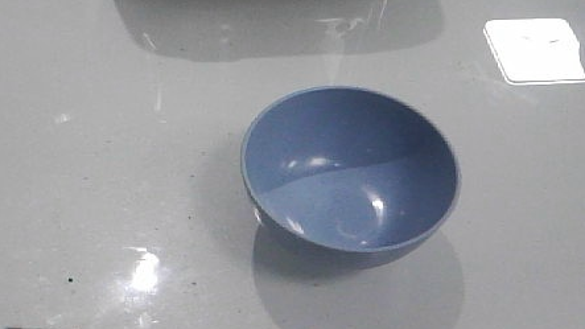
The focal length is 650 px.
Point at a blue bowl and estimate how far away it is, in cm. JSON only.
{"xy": [349, 172], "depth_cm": 45.7}
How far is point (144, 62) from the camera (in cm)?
52.6
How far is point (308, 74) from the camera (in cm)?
52.5
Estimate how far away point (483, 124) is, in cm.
49.6
